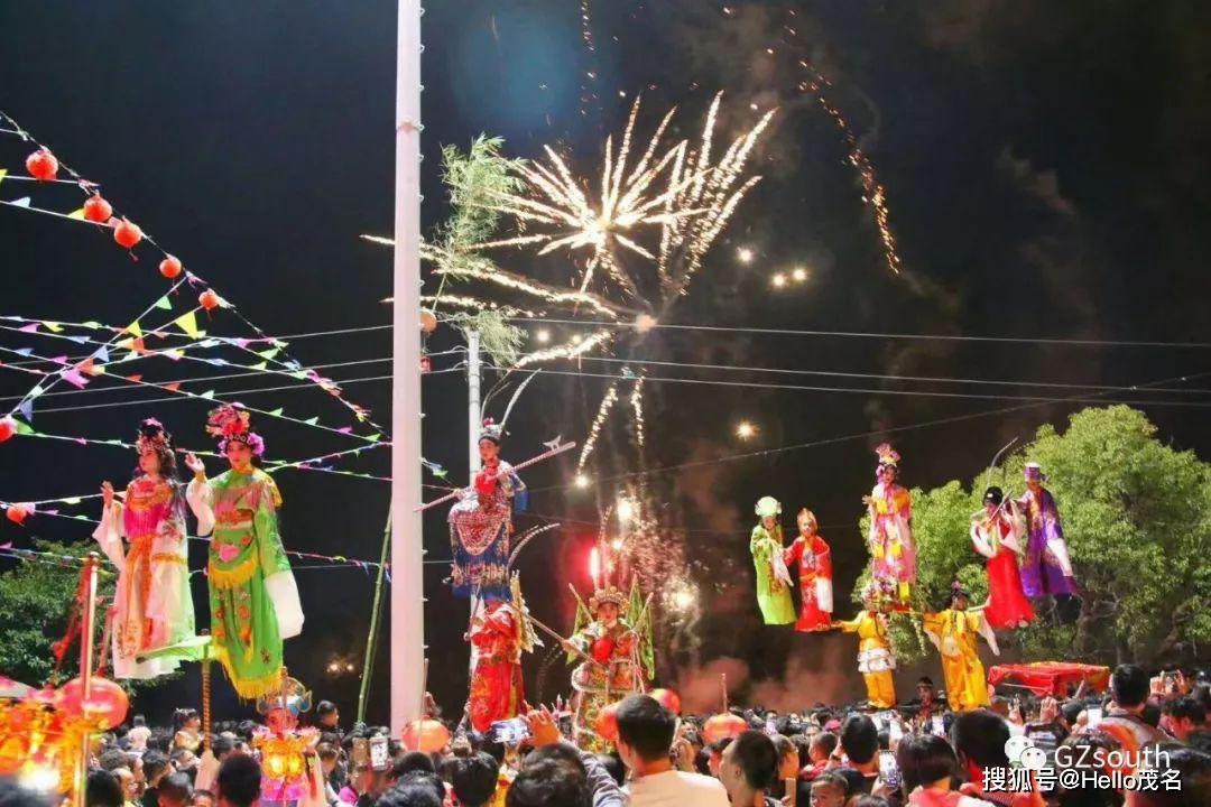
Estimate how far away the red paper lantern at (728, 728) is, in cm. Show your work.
Edges: (701, 736), (747, 722)
Physical size ≈ 30.9 cm
Apparent size = √((747 − 701)² + (736 − 722)²) = 48 px
Focal length ≈ 1140 px
Distance from the camera = focal length × physical size ÷ apparent size = 1140 × 30.9 ÷ 48 = 733.9 cm
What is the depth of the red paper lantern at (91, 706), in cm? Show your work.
Edges: (57, 703), (130, 703)
Physical size ≈ 33.4 cm
Apparent size = 130 − 57 = 73 px
Distance from the camera = focal length × physical size ÷ apparent size = 1140 × 33.4 ÷ 73 = 521.6 cm
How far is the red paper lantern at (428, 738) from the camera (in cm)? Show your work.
Edges: (401, 736), (450, 736)
Physical size ≈ 34.1 cm
Apparent size = 450 − 401 = 49 px
Distance from the camera = focal length × physical size ÷ apparent size = 1140 × 34.1 ÷ 49 = 793.3 cm
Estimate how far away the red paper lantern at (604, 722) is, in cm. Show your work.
Edges: (609, 704), (608, 743)
Physical size ≈ 25.6 cm
Apparent size = √((609 − 608)² + (743 − 704)²) = 39 px
Distance from the camera = focal length × physical size ÷ apparent size = 1140 × 25.6 ÷ 39 = 748.3 cm
